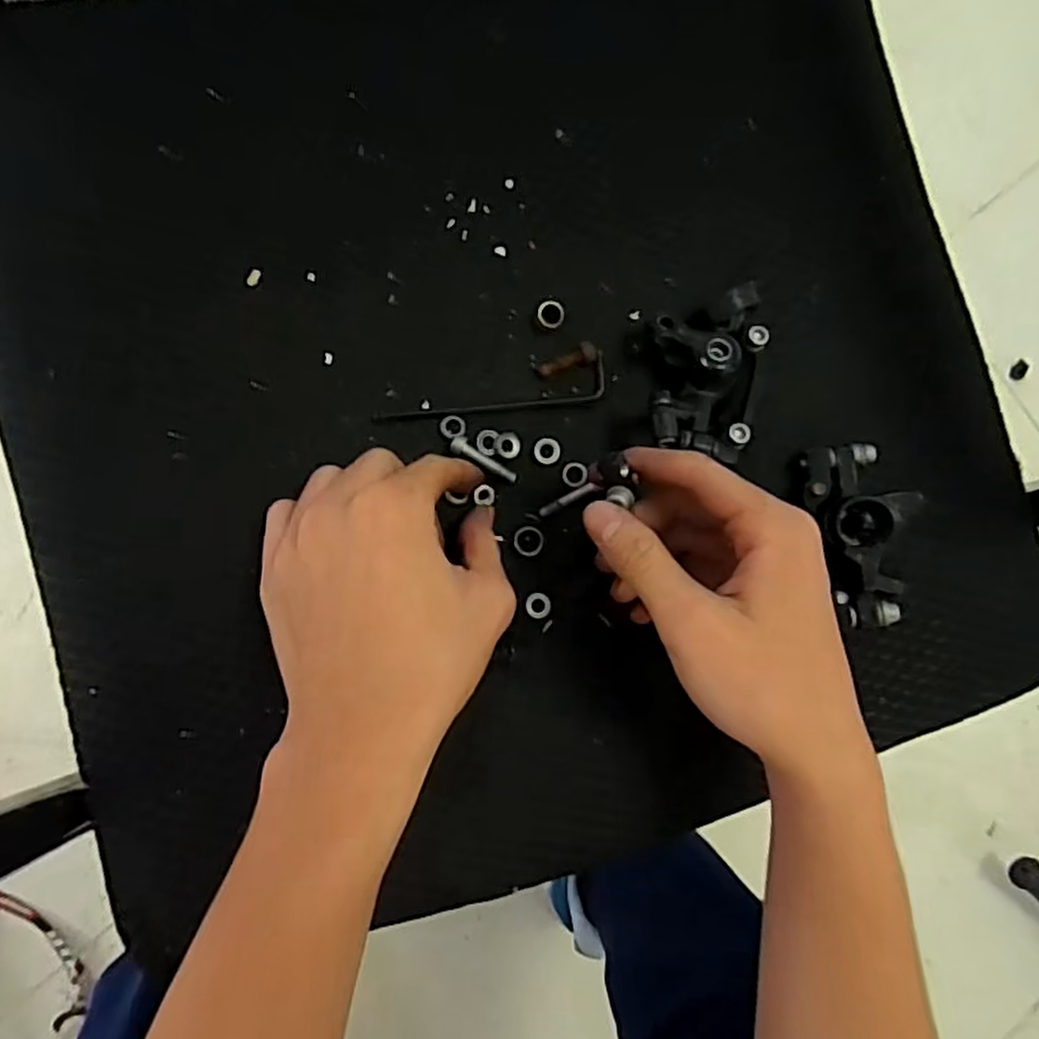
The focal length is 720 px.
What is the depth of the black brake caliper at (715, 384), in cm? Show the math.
Opposite edges: (731, 288), (730, 465)
Actual size ≈ 8.1 cm
Apparent size = √((731 − 730)² + (465 − 288)²) = 177 px
Depth = focal length × actual size ÷ apparent size = 720 × 8.1 ÷ 177 = 32.9 cm
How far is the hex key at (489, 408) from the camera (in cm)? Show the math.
Opposite edges: (379, 422), (594, 349)
Actual size ≈ 10.6 cm
Apparent size = √((594 − 379)² + (422 − 349)²) = 227 px
Depth = focal length × actual size ÷ apparent size = 720 × 10.6 ÷ 227 = 33.6 cm
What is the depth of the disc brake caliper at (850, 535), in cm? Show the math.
Opposite edges: (830, 447), (895, 625)
Actual size ≈ 8.7 cm
Apparent size = √((895 − 830)² + (625 − 447)²) = 189 px
Depth = focal length × actual size ÷ apparent size = 720 × 8.7 ÷ 189 = 33.1 cm
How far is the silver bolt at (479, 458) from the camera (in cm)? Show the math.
Opposite edges: (451, 441), (516, 481)
Actual size ≈ 3.5 cm
Apparent size = √((516 − 451)² + (481 − 441)²) = 76 px
Depth = focal length × actual size ÷ apparent size = 720 × 3.5 ÷ 76 = 33.2 cm
